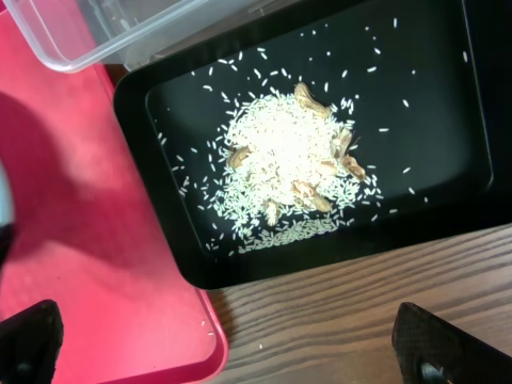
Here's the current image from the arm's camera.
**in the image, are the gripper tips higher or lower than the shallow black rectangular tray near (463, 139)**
The gripper tips are lower in the image.

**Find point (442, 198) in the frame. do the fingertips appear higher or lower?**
The fingertips are lower in the frame.

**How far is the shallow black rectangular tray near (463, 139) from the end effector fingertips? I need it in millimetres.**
Looks like 254 millimetres.

